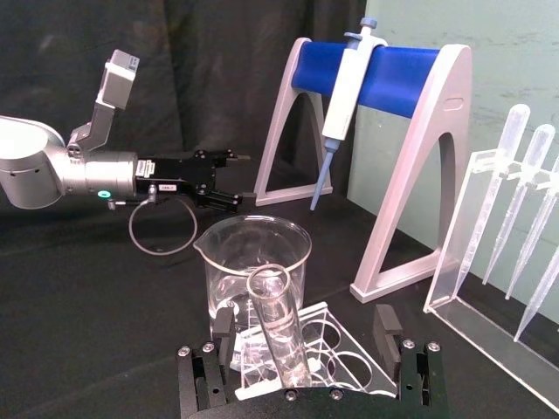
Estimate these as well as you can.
- depth at pixel [301, 71]: 0.531 meters.
- farthest of pixel [229, 50] and pixel [476, 308]: Pixel [229, 50].
- pixel [193, 161] observed depth: 0.455 meters.
- estimated depth of pixel [283, 138]: 1.010 meters.
- direct distance pixel [475, 401]–pixel [301, 71]: 0.469 meters.
